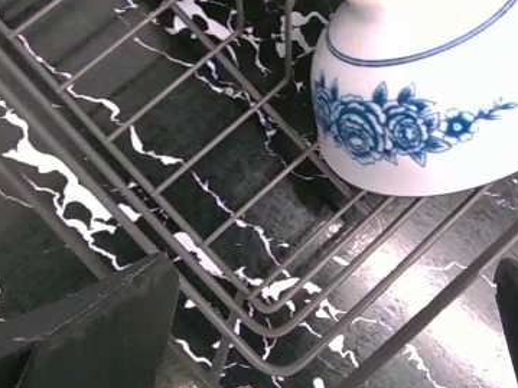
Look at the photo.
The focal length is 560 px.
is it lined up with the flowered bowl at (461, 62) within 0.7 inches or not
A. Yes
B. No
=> B
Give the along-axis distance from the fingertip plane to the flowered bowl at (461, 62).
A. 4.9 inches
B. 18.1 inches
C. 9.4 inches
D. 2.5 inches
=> D
